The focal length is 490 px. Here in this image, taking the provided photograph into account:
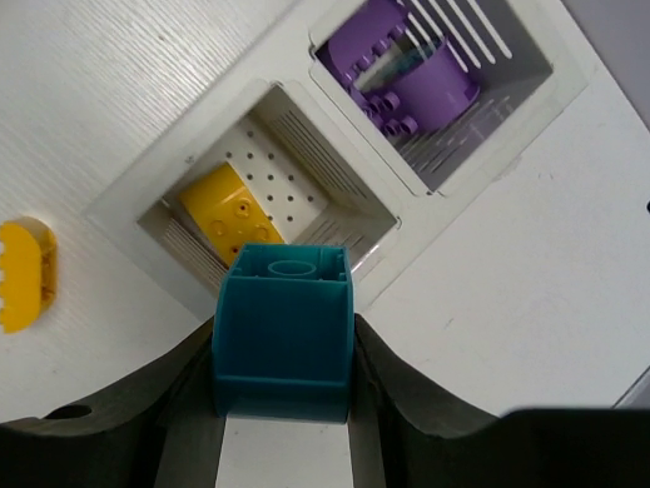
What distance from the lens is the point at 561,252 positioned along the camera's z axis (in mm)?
380

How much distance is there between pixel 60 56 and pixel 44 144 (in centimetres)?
5.1

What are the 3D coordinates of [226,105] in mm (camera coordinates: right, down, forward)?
(-36, -51, 181)

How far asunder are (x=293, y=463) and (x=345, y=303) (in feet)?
0.93

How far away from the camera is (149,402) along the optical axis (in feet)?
0.25

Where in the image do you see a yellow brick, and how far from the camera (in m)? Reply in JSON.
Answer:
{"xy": [229, 212], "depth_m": 0.252}

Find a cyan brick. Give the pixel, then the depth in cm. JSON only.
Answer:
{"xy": [282, 298], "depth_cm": 11.3}

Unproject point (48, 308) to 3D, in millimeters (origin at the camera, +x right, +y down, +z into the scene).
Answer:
(-173, 40, 297)

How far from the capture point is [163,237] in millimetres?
200

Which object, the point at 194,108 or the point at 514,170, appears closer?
the point at 194,108

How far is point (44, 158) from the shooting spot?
11.22 inches

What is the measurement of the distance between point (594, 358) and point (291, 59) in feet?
1.18

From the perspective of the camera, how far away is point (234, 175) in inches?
10.06

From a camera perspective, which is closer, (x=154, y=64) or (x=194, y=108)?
(x=194, y=108)

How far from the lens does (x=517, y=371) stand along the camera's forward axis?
388mm

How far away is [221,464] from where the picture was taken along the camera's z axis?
340mm

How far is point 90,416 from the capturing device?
0.225 ft

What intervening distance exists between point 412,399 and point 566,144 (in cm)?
34.1

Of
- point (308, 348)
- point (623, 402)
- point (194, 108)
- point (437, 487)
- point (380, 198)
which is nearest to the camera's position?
point (437, 487)
